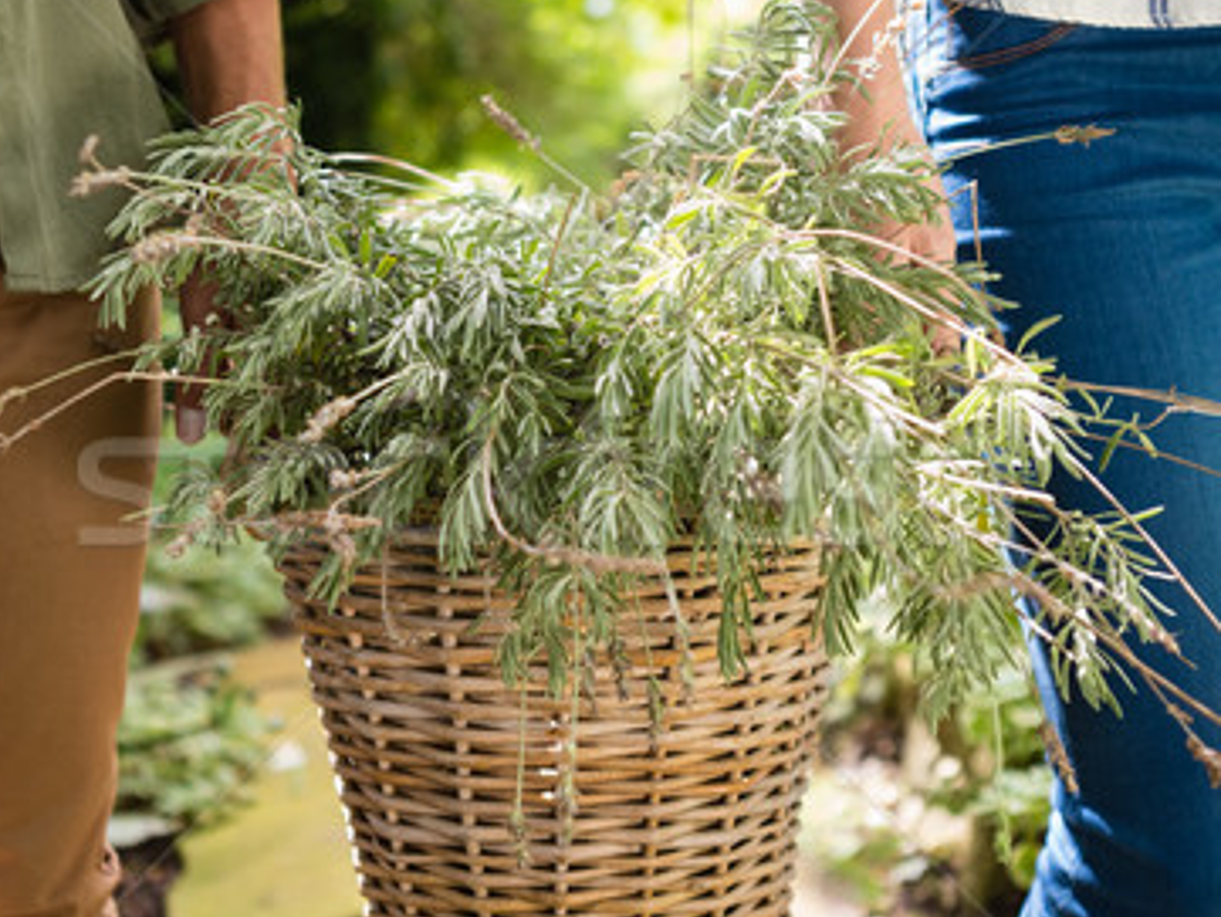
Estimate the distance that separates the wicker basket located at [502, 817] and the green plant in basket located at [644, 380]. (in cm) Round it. 33 centimetres
